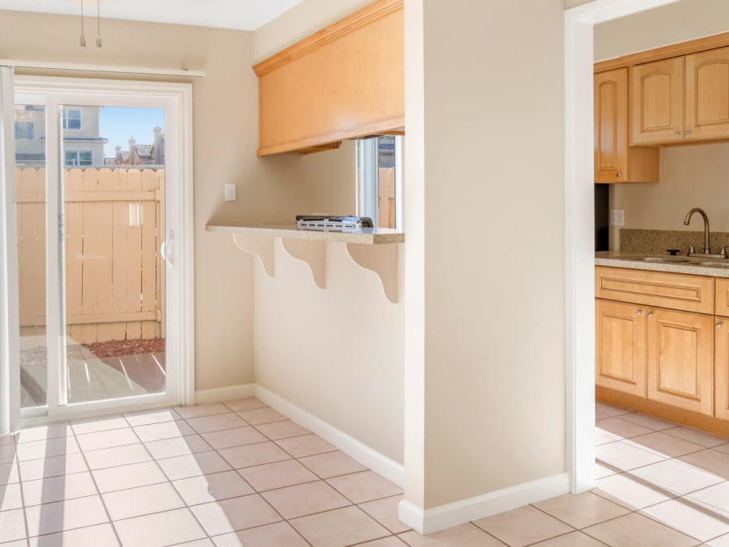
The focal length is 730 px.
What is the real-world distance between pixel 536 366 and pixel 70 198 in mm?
2770

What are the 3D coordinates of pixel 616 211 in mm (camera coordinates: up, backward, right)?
(419, -4933, 1691)

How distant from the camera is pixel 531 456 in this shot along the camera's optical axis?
2.95 m

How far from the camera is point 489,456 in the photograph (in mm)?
2843

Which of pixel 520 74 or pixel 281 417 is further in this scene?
pixel 281 417

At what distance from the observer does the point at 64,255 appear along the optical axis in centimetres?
412

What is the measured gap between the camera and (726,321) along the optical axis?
3628mm

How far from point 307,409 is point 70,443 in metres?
1.24

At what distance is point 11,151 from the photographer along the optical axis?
3.82 m

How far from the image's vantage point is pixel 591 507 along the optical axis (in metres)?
2.90

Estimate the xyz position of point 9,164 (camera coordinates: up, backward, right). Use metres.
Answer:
(0.58, -3.81, -1.88)

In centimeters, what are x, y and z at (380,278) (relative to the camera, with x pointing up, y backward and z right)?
(-2, -301, 7)

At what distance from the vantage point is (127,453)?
3555 mm

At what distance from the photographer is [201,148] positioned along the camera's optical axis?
4.33m

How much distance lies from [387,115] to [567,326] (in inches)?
45.0

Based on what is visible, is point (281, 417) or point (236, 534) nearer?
point (236, 534)

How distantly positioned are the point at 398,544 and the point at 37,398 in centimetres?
253

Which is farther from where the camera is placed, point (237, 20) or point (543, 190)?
point (237, 20)

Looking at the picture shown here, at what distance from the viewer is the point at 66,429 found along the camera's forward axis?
3.96 m

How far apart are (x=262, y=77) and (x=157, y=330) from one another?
65.4 inches

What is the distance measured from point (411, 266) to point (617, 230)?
270cm
